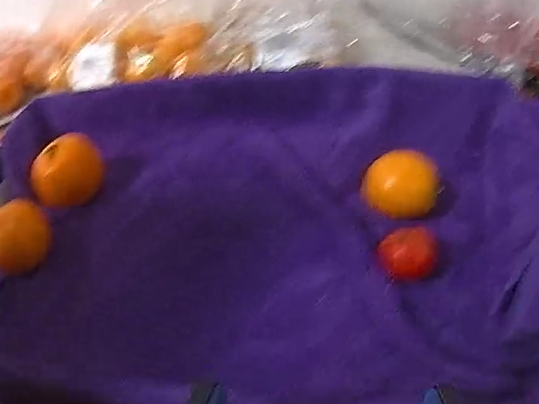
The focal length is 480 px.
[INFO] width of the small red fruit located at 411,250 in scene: 0.025 meters.
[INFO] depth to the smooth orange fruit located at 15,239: 0.209 meters.
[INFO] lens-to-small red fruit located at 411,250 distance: 0.196 meters.
